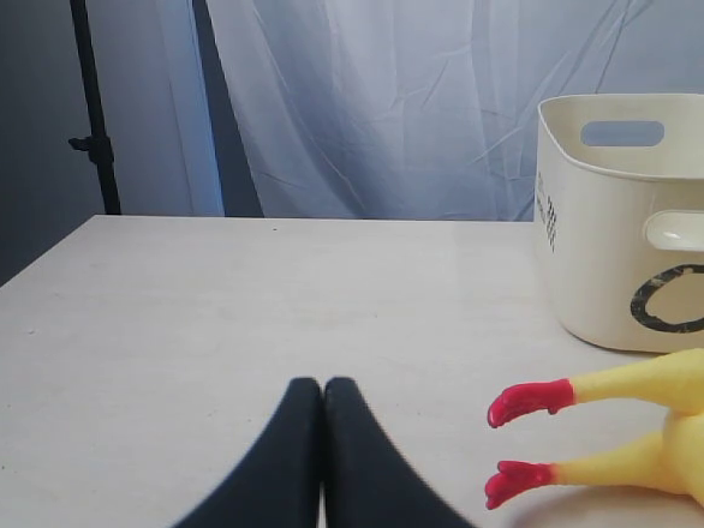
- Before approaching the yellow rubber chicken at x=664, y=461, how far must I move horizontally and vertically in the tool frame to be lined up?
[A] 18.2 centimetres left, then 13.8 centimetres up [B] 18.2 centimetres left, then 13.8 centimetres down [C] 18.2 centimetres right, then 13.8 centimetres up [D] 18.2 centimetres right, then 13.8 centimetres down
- D
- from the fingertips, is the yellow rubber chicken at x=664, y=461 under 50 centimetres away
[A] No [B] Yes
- B
